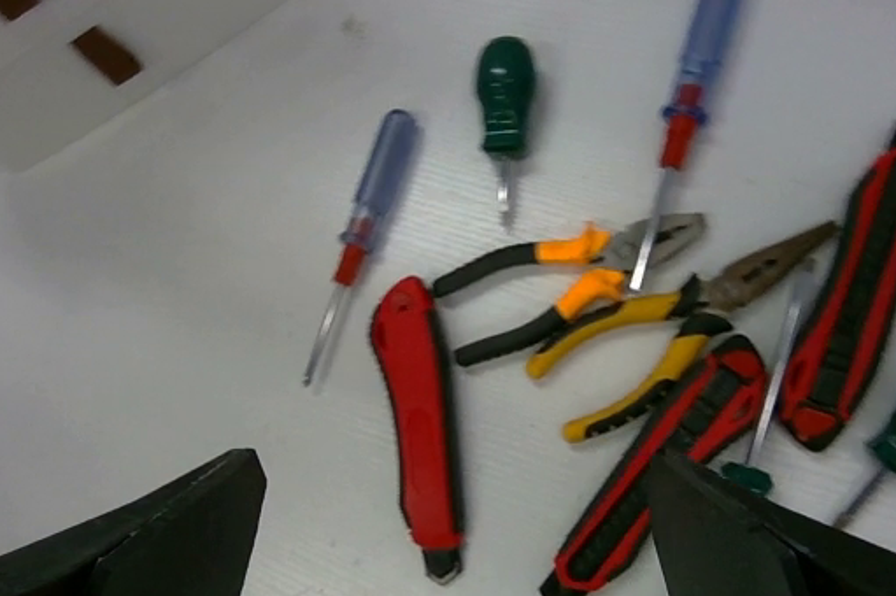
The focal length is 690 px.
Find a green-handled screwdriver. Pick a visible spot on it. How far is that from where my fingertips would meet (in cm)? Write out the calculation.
Where the fingertips would meet: pixel (449, 465), depth ≈ 14.9 cm
Green-handled screwdriver: pixel (504, 74), depth ≈ 35.1 cm
Ahead = object depth - fingertip depth = 35.1 - 14.9 = 20.2 cm
Right of the fingertips ≈ 2.8 cm
Down from the fingertips ≈ -17.1 cm
Straight-line distance = √(ahead² + right² + down²) = √(20.2² + 2.8² + (-17.1)²) = 26.6 cm
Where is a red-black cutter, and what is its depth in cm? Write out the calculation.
Location: (407, 337)
Edges: (398, 283), (451, 579)
Size in the image = √((451 - 398)² + (579 - 283)²) = 301 px
Real size ≈ 15.7 cm
Depth = focal length × real size / size in the image = 690 × 15.7 / 301 = 36.0 cm
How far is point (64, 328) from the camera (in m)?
0.448
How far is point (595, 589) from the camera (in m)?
0.330
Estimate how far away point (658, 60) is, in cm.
35.9
